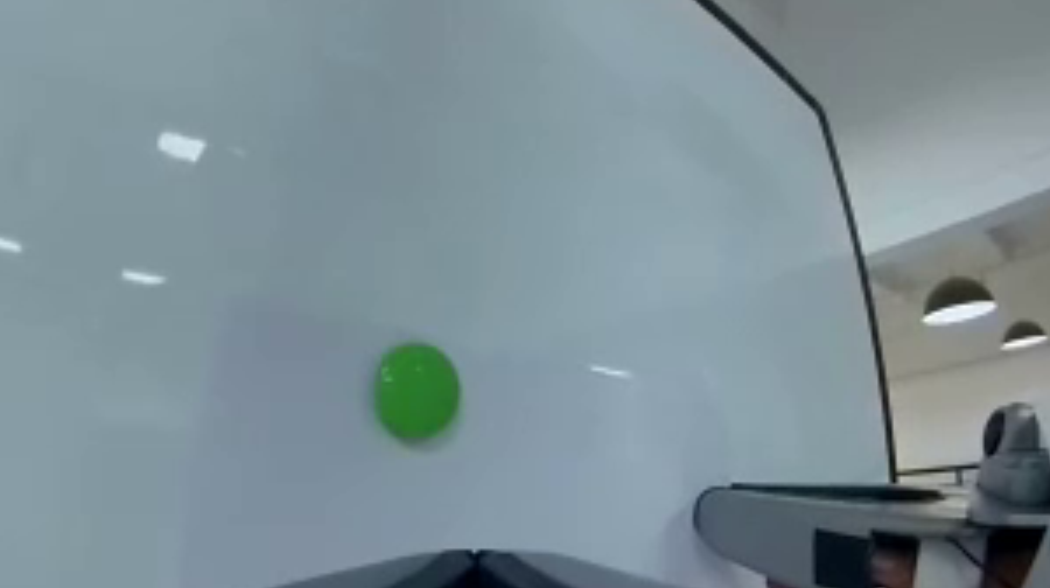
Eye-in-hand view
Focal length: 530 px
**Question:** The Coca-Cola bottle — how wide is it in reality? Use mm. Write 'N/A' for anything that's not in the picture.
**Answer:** N/A

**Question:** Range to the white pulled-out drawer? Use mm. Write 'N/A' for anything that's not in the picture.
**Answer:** N/A

